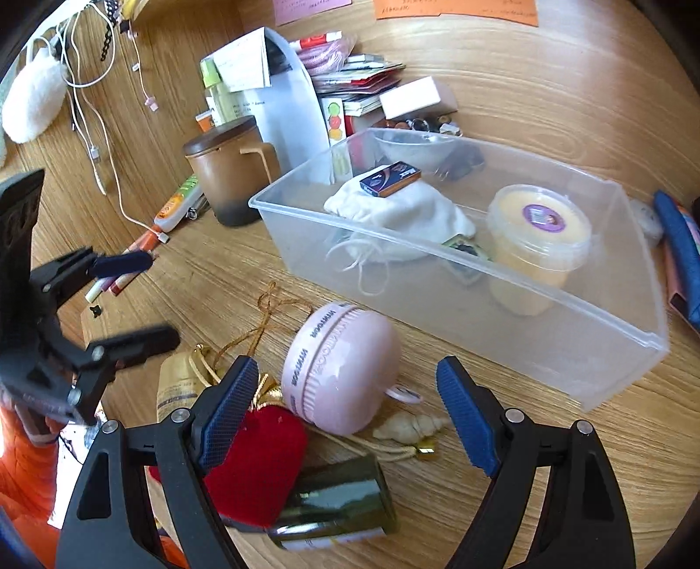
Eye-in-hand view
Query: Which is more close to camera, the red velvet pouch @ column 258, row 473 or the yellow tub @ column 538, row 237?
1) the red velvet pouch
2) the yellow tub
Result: 1)
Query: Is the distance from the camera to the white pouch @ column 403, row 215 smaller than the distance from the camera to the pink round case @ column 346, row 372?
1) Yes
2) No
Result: 2)
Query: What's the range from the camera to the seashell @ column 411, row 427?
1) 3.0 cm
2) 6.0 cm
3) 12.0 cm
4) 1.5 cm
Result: 3)
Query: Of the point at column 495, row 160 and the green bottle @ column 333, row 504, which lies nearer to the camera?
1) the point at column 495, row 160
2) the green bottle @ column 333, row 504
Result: 2)
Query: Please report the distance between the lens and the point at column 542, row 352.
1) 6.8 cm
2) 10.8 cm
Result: 2)
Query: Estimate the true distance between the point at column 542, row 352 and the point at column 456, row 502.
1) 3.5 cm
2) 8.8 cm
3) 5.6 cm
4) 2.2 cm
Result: 2)
